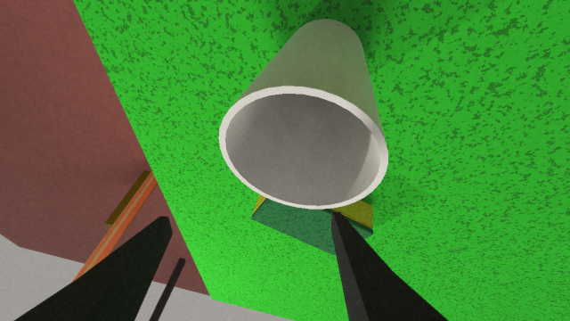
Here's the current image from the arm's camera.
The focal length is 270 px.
closest to lens, the cup at (308,129) or the sponge at (313,221) - the cup
deeper object, the surface at (88,168) vs the surface at (220,21) - the surface at (88,168)
the surface at (94,181) camera distance - 2342 mm
lens-to-surface at (458,247) distance - 307 mm
depth of the surface at (345,86) - 101 mm
